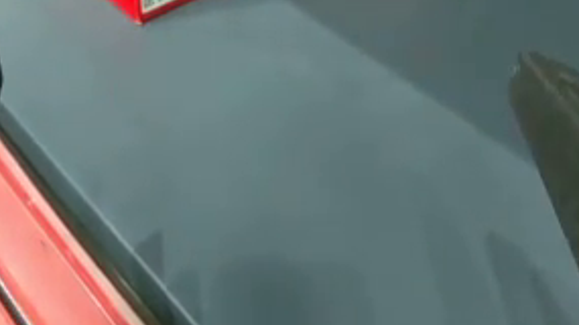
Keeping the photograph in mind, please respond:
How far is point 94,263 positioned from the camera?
0.637ft

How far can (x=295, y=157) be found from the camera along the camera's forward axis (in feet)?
0.754

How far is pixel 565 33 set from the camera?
0.283 m

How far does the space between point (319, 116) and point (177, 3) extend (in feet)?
0.252

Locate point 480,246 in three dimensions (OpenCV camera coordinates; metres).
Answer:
(0.058, 0.025, 0.218)

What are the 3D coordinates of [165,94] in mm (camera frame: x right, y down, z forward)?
(-46, -25, 241)

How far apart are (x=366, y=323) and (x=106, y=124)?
0.108 metres

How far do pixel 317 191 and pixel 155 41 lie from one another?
0.297ft

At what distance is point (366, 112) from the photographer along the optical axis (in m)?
0.245

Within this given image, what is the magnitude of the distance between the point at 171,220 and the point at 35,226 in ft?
0.146

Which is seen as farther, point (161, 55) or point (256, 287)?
point (161, 55)

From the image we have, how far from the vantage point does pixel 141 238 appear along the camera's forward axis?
20.3 cm

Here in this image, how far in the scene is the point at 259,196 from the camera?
8.64 inches

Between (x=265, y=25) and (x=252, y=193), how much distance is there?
0.082 meters

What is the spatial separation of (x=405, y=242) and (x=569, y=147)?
10.9 cm

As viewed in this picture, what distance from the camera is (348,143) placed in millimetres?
236

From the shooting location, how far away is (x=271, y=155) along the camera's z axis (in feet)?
0.753

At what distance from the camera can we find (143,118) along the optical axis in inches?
9.15

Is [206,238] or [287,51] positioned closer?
[206,238]

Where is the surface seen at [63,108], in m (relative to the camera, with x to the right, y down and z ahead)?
(-0.081, -0.019, 0.232)

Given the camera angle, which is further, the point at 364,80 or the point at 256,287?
the point at 364,80
